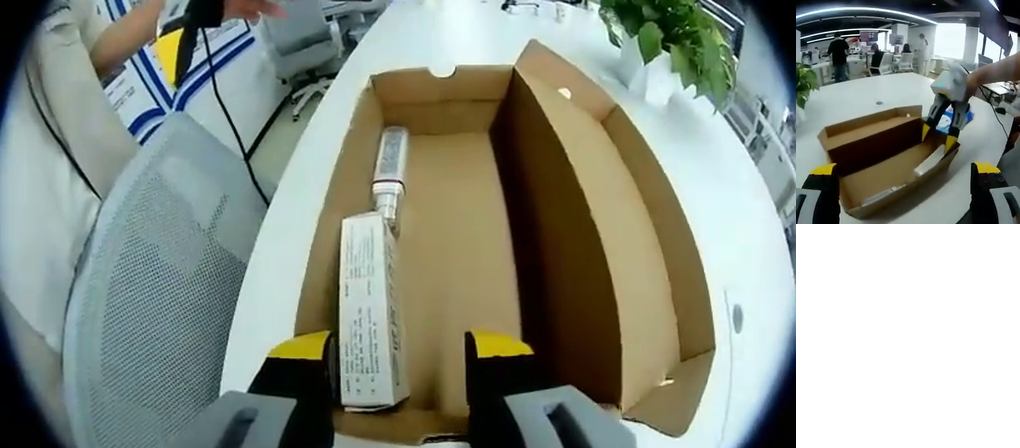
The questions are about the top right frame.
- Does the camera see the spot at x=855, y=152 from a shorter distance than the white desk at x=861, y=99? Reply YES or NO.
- YES
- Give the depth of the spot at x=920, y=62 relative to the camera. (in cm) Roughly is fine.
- 364 centimeters
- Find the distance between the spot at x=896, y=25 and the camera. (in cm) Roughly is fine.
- 504 centimeters
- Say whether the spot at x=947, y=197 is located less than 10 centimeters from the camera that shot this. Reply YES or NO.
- NO
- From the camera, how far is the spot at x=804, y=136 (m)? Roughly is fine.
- 0.34 meters
